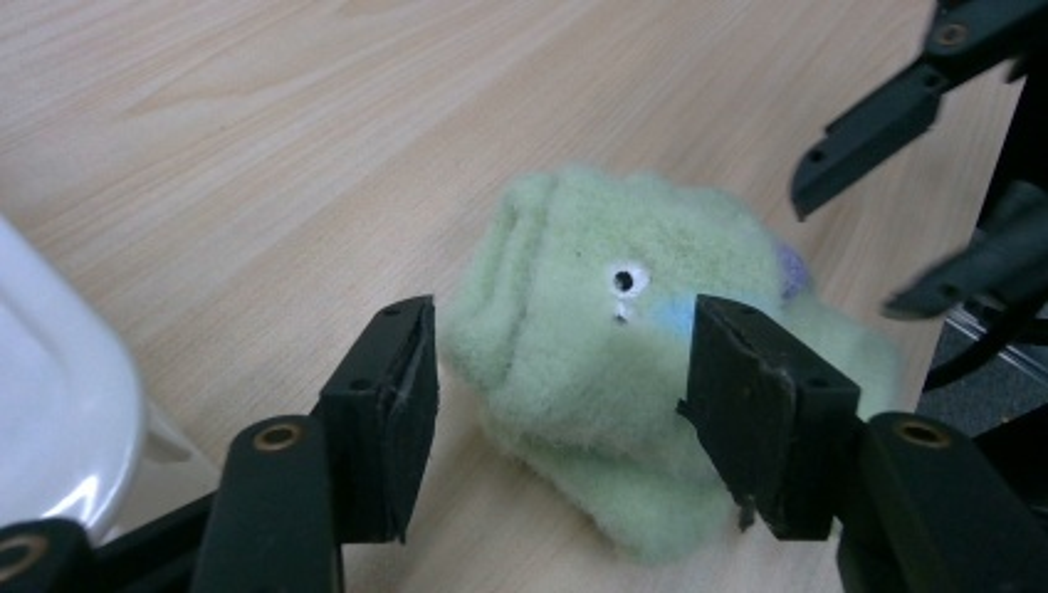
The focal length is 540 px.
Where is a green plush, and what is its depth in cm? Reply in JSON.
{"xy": [564, 317], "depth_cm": 10.6}
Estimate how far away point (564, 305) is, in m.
0.107
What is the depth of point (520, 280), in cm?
11.3
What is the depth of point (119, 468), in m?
0.055
